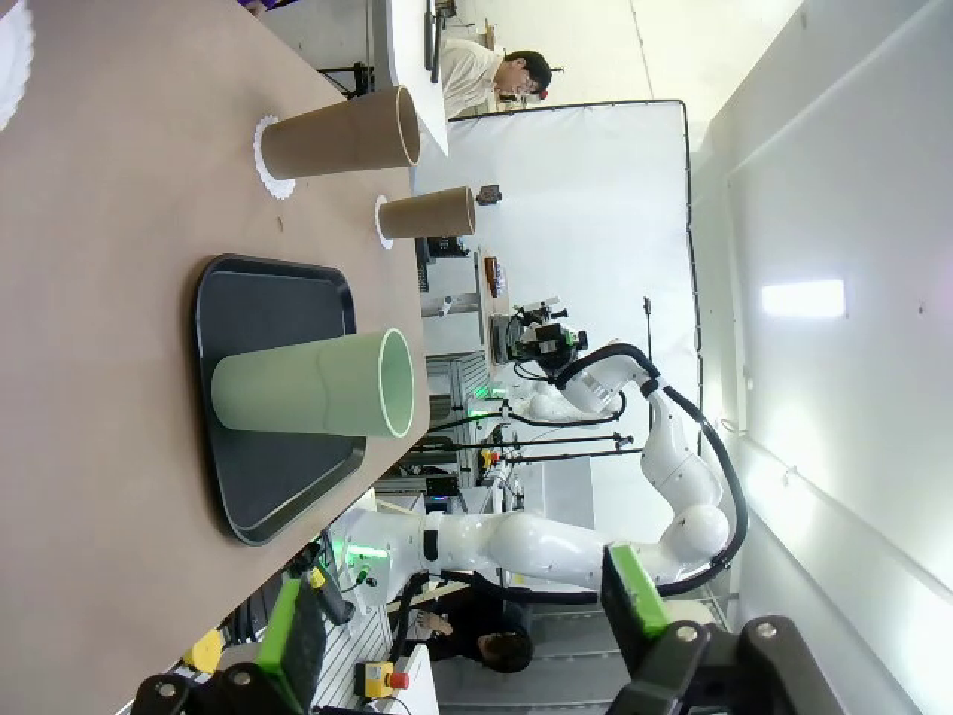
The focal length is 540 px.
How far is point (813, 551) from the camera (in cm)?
260.2
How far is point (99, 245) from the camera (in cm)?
29.4
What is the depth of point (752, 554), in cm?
342.2
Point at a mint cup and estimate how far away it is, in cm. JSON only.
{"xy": [311, 385], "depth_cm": 39.3}
